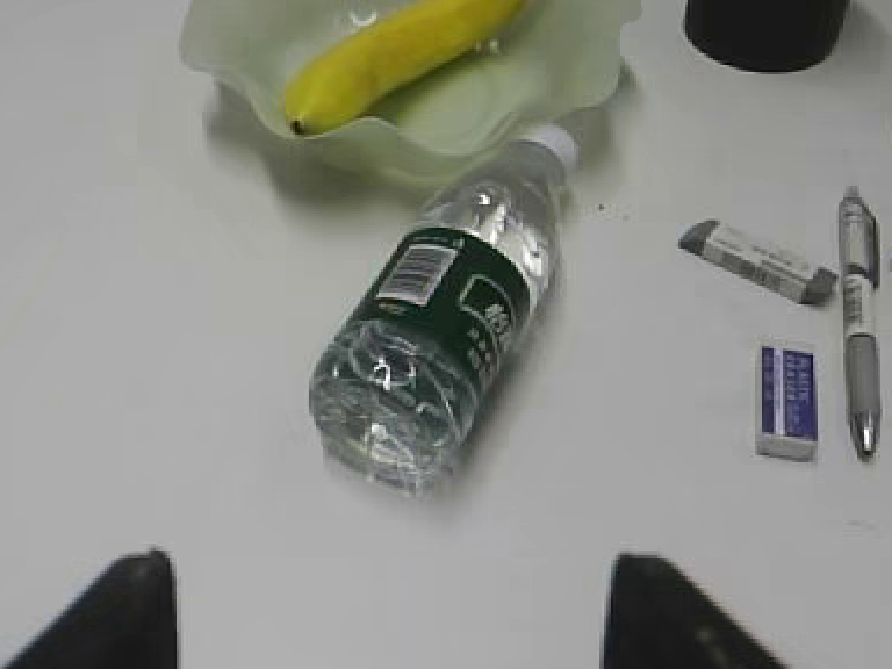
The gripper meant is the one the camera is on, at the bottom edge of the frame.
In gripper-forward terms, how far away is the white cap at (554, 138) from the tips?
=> ~38.1 cm.
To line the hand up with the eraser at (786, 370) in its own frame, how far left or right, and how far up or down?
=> Right: 15.7 cm; down: 9.5 cm.
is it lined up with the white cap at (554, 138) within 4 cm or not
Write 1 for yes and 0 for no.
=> 0
